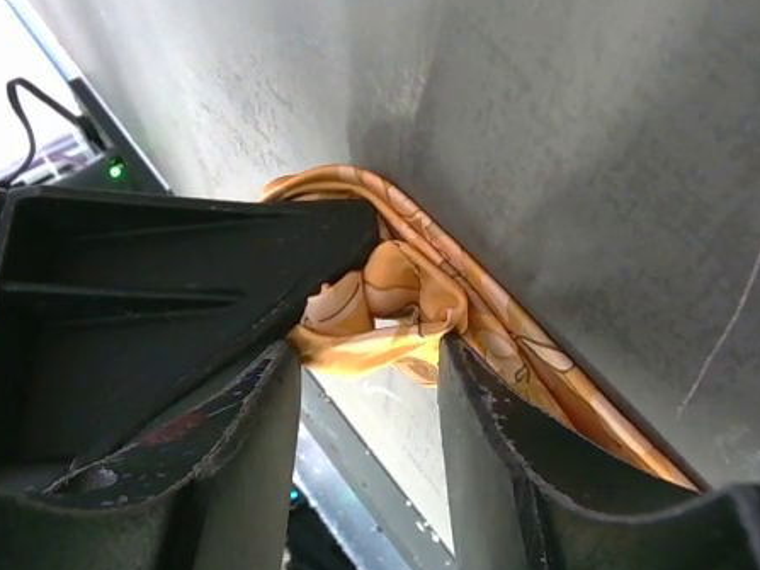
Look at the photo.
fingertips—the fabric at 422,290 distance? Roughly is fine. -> approximately 2 cm
